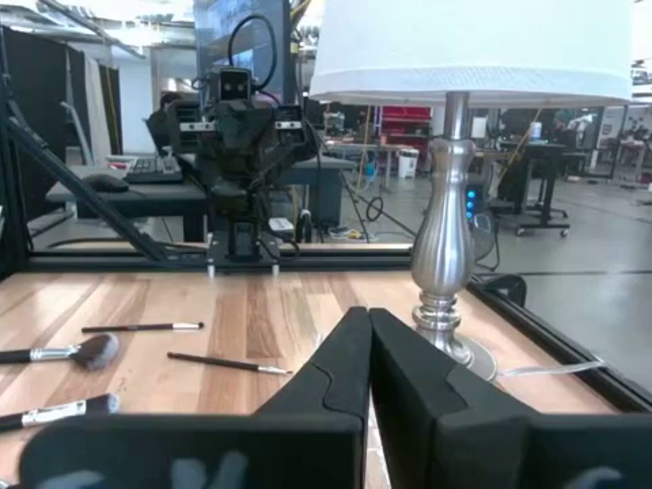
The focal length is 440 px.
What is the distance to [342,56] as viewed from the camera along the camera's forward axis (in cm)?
30.5

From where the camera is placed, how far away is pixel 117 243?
821mm

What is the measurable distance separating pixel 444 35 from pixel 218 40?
3.934ft

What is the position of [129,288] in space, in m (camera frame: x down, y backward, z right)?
(0.066, -0.653, -0.292)

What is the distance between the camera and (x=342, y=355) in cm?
7.7

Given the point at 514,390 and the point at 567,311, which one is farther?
the point at 567,311

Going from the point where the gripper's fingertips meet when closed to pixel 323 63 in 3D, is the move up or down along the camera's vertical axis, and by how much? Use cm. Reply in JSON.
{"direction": "up", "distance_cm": 15.0}

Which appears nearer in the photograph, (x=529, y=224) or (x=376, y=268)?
(x=376, y=268)

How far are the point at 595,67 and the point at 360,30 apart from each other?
0.149 meters

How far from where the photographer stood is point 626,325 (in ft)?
8.627

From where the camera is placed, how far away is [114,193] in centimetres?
103.3

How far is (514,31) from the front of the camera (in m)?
0.262

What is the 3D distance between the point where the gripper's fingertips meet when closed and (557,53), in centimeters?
24.0

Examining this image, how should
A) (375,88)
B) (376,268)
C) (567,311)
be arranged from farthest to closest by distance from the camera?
(567,311) → (376,268) → (375,88)

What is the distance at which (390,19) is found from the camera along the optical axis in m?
0.284

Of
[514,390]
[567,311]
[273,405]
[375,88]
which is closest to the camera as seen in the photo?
[273,405]

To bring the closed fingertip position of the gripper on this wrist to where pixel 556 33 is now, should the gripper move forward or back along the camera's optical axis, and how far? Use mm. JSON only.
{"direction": "forward", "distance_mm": 154}

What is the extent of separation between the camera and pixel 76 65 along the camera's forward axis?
3.390 metres

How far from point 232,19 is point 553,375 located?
113.9cm

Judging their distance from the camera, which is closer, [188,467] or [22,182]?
[188,467]

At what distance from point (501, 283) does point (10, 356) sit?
2.097ft

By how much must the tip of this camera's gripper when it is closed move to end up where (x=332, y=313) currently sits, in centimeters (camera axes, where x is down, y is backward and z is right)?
(7.5, -49.7, -0.2)

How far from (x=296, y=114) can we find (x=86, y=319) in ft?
1.245

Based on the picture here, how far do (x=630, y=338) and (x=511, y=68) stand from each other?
9.173ft

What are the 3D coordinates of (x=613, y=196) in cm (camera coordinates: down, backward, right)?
(-56.8, -517.0, 338.1)

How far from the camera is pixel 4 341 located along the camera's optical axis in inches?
19.02

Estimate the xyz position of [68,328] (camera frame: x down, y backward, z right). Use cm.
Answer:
(10.0, -52.3, -30.7)
